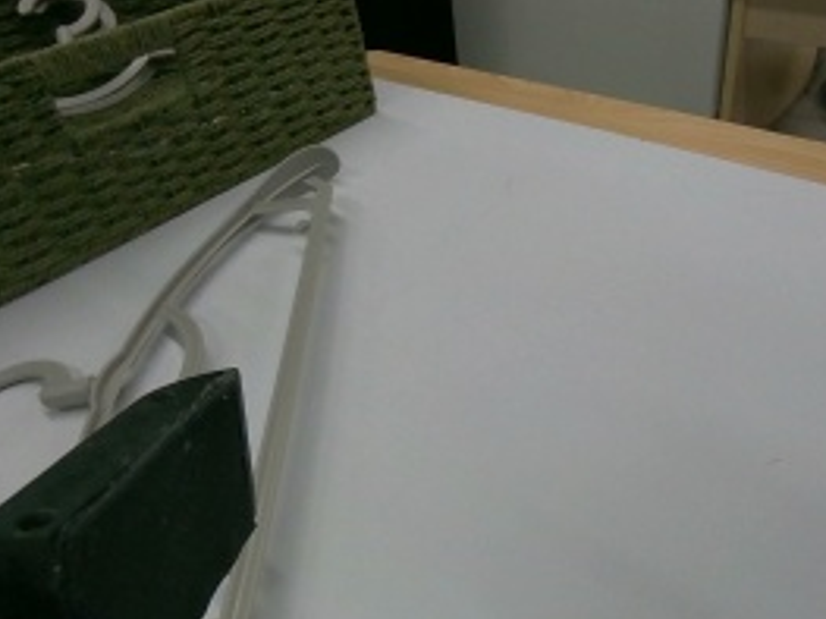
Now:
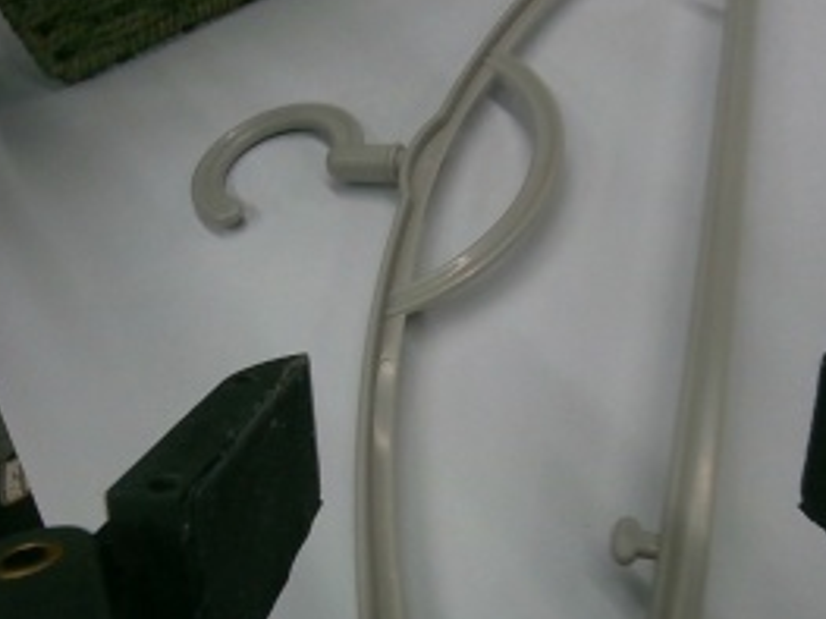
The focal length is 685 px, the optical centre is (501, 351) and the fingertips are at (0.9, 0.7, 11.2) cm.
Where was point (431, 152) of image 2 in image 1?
[116, 377]
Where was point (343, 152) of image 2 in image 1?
[52, 388]
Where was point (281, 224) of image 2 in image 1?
[6, 449]
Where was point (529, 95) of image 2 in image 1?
[185, 334]
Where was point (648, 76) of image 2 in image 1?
[267, 309]
